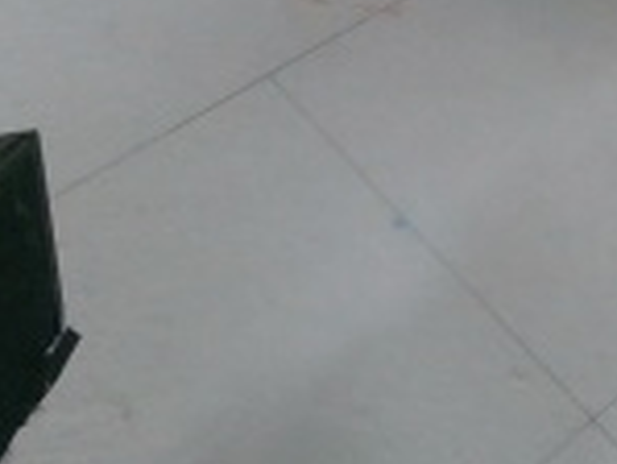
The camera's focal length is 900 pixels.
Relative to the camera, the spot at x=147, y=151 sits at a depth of 175mm.
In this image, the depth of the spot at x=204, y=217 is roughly 168mm.
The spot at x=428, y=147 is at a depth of 178mm.
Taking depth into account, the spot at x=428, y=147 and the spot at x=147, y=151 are 55mm apart.
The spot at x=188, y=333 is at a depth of 156mm.
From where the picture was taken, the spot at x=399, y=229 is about 169mm away.
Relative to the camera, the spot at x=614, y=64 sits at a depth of 191mm.
